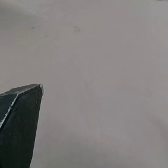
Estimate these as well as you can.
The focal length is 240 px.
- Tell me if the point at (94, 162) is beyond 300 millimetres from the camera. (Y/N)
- N
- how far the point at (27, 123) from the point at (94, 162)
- 64 millimetres
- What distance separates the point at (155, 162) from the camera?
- 133 millimetres
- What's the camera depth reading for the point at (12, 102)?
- 73 millimetres
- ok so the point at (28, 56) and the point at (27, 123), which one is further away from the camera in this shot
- the point at (28, 56)
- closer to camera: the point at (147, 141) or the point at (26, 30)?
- the point at (147, 141)
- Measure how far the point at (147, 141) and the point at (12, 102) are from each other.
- 97 millimetres
